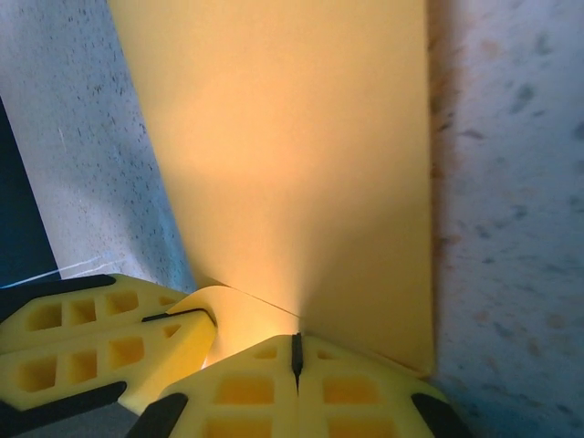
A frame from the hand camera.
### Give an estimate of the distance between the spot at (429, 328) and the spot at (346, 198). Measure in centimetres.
around 2.8 cm

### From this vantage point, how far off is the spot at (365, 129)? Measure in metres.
around 0.060 m

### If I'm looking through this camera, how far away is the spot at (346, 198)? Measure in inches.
around 2.7 in

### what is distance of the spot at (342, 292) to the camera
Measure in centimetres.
around 7.6 cm

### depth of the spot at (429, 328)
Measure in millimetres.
around 64 mm

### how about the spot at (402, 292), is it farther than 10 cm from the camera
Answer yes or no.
no

